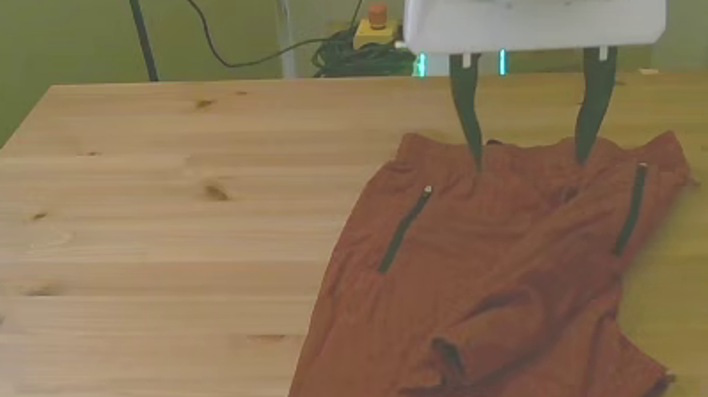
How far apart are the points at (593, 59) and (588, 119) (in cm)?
4.9
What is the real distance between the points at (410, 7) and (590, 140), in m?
0.18
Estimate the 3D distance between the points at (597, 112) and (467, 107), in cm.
10.4
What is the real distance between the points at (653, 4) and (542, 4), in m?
0.09
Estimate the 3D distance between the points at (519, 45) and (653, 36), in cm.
10.3
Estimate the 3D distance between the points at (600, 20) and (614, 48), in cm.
2.9
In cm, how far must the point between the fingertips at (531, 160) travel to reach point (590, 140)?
4.9
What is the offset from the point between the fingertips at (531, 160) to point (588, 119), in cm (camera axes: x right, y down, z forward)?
4.0, -3.4, -2.1
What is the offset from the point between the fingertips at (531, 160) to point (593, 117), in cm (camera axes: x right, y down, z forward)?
4.4, -3.5, -2.1
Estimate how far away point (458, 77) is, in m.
0.55
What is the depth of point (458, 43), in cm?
53.2
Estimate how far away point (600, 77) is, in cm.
55.0
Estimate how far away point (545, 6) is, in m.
0.53
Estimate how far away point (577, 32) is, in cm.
53.2
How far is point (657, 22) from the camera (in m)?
0.53
